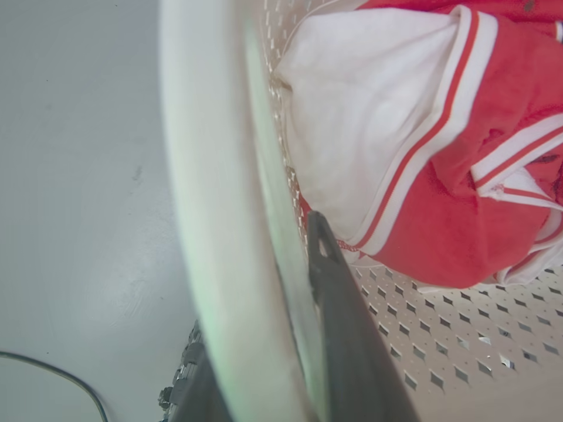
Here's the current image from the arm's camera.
Point to the floor.
Answer:
(x=48, y=176)
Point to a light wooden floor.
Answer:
no light wooden floor visible
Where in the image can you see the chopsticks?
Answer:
can't see any chopsticks
